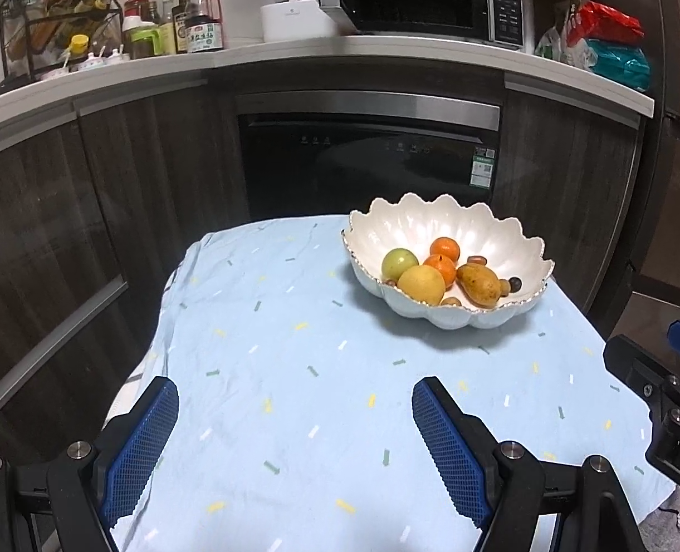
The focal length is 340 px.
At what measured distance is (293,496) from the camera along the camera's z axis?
0.22m

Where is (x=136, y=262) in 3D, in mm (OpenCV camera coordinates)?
(-396, -29, 588)

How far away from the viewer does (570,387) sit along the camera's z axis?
0.30 metres

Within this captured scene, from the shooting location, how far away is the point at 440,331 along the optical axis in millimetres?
383

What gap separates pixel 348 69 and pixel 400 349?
21.72 inches

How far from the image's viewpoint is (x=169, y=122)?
584 mm

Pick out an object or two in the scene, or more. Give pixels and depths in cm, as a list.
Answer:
- blue-clothed desk [299,412]: 29.1 cm

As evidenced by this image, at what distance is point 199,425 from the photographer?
268 millimetres

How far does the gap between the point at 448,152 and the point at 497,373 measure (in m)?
0.47

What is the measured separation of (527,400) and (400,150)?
539 mm

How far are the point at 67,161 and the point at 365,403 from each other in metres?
0.54

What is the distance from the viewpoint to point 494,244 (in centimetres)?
49.2

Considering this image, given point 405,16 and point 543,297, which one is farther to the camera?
point 405,16

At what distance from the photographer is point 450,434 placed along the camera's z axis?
0.277ft

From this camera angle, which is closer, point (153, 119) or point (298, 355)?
point (298, 355)

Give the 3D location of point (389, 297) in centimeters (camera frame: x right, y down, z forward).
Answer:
(5.2, 2.2, 35.3)

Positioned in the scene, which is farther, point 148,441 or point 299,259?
point 299,259

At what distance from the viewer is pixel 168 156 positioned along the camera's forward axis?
0.61 m
